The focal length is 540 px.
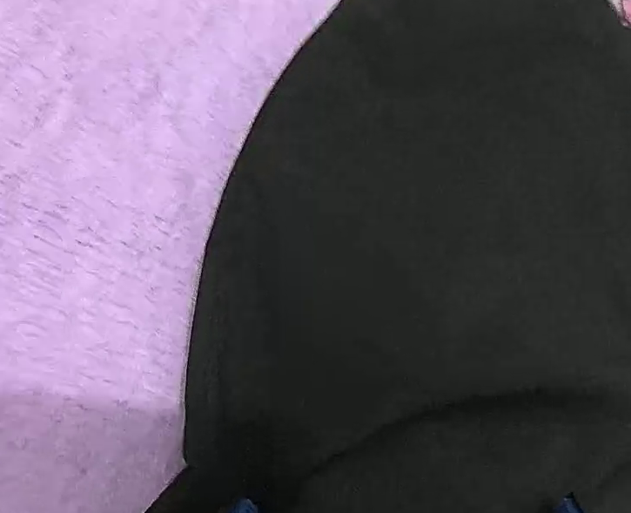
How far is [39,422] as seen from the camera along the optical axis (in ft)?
0.39

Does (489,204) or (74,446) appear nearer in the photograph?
(74,446)

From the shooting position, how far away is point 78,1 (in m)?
0.21

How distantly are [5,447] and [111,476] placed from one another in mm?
29

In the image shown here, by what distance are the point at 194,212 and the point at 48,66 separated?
9.2cm

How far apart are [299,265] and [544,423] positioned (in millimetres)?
78

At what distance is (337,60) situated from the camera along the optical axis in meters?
0.18

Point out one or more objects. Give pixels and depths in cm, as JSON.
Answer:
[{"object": "soft purple fuzzy blanket", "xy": [1, 97], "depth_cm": 16.6}]

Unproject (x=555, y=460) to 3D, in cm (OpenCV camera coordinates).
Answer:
(6.2, 5.2, 12.1)

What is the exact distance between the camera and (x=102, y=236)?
15.3 centimetres

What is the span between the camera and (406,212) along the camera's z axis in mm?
150

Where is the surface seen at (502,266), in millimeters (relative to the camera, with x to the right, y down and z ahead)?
(53, 2, 147)

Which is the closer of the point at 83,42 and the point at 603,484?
the point at 603,484

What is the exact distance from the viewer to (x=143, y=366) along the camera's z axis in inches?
5.37

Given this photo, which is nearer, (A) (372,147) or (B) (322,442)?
(B) (322,442)

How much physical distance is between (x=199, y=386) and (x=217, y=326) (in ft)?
0.05

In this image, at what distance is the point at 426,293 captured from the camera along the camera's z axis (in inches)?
5.38

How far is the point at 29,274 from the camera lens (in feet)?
0.45
